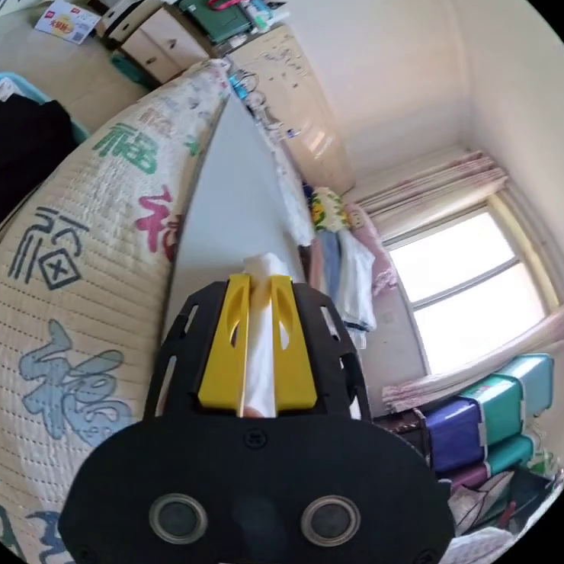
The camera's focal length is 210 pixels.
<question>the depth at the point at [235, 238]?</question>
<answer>approximately 0.46m</answer>
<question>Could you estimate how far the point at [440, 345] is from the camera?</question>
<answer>approximately 2.12m</answer>
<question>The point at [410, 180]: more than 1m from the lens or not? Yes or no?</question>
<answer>yes</answer>
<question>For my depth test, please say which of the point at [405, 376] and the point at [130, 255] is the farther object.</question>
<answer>the point at [405, 376]</answer>
